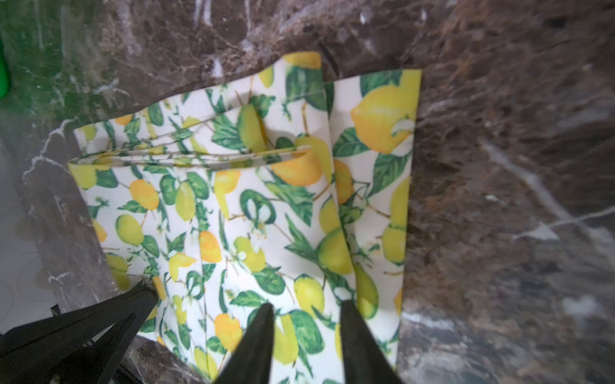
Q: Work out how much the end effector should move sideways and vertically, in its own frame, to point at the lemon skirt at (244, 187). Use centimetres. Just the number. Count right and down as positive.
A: (-3, -5)
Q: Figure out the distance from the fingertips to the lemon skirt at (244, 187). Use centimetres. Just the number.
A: 6
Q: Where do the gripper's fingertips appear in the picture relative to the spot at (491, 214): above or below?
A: below
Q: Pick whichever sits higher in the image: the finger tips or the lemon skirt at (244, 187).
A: the lemon skirt at (244, 187)
